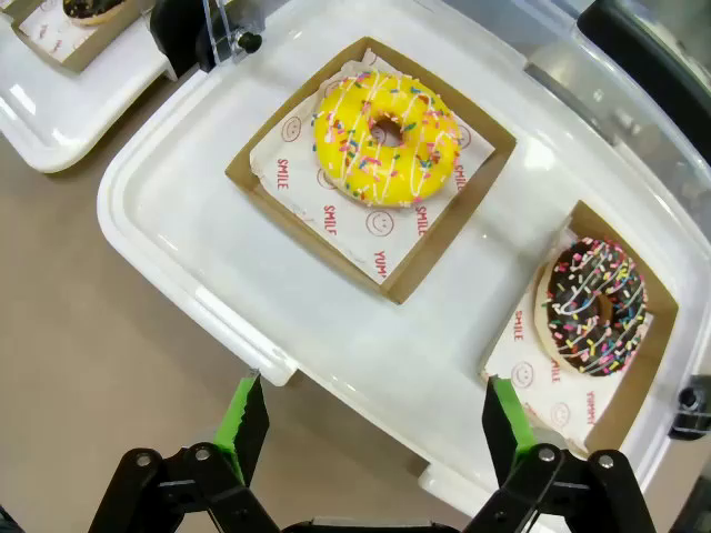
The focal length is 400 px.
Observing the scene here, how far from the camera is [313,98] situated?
0.804ft

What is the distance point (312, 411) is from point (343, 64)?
22.8cm

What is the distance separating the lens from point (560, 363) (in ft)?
0.83

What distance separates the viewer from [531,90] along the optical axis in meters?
0.29

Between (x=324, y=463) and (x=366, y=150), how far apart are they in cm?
19.6

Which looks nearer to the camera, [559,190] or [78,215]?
[78,215]

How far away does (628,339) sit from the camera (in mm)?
228

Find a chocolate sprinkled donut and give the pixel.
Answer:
(596, 303)

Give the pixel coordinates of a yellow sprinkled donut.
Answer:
(388,138)

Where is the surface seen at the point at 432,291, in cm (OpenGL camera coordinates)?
(4.9, -1.0, -25.6)

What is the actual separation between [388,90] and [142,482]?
0.790 ft

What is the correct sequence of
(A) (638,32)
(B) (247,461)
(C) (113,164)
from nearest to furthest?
(A) (638,32)
(B) (247,461)
(C) (113,164)

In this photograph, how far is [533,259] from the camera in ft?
0.88

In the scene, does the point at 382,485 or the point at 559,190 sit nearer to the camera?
the point at 382,485

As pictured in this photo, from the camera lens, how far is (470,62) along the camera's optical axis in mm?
290

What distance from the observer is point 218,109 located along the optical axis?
0.818ft

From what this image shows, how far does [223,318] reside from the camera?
0.22 m

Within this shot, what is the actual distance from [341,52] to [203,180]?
0.409ft

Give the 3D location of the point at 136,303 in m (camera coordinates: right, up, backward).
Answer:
(-0.146, -0.018, -0.241)
